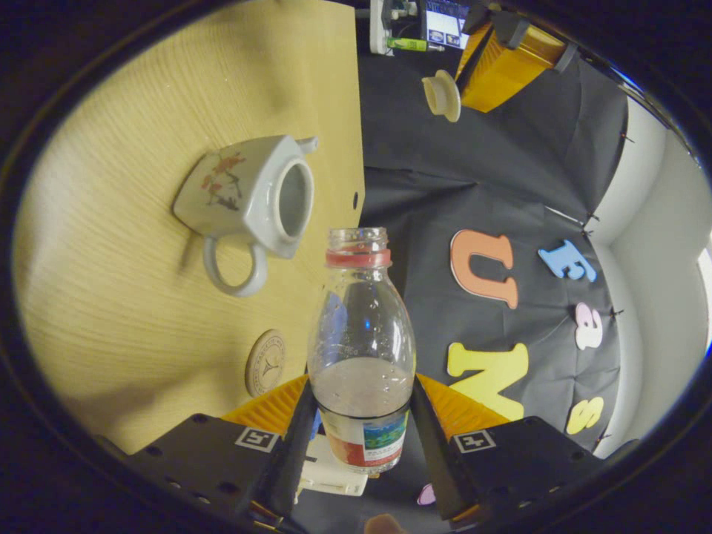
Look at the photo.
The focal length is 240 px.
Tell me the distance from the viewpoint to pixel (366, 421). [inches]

3.9

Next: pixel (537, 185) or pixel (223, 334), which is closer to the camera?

pixel (223, 334)

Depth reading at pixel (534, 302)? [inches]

29.2

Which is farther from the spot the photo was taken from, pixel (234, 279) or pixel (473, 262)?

pixel (473, 262)

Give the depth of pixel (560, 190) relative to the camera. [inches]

38.4

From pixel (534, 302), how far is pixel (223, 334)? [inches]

39.2

